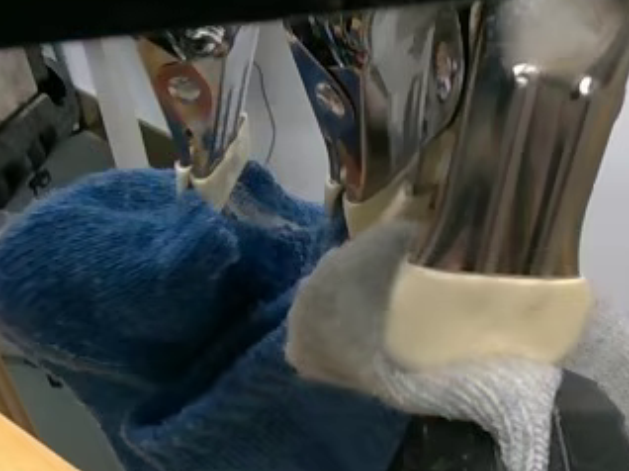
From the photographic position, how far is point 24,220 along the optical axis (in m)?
0.143

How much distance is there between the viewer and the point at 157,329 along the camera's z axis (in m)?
0.147

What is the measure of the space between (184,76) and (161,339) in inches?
1.89

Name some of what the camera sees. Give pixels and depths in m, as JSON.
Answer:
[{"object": "metal clip", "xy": [487, 190], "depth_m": 0.073}, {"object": "blue sock", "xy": [196, 351], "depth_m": 0.154}]

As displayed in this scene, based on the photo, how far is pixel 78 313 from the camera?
143 mm

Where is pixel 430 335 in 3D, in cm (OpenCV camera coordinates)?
(1.2, 1.0, 7.7)

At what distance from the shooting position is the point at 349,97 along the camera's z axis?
0.315ft

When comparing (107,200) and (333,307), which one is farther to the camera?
(107,200)

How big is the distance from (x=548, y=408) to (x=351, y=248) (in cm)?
2.9

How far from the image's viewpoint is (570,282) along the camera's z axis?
0.077m

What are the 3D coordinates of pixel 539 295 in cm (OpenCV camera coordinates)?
(2.3, 0.6, 7.6)

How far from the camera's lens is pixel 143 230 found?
14.5 centimetres

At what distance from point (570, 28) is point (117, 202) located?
10.1 cm

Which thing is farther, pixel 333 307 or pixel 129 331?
pixel 129 331

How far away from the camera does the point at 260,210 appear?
6.16 inches

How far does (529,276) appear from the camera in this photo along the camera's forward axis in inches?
2.95
